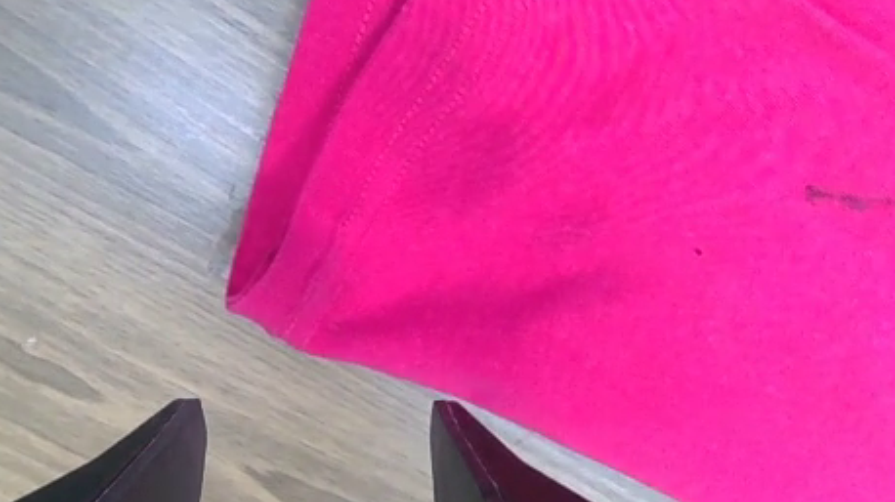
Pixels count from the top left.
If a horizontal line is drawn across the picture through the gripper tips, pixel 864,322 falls above it.
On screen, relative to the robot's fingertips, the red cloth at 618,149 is higher.
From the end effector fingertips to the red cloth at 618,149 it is 10.0 cm.
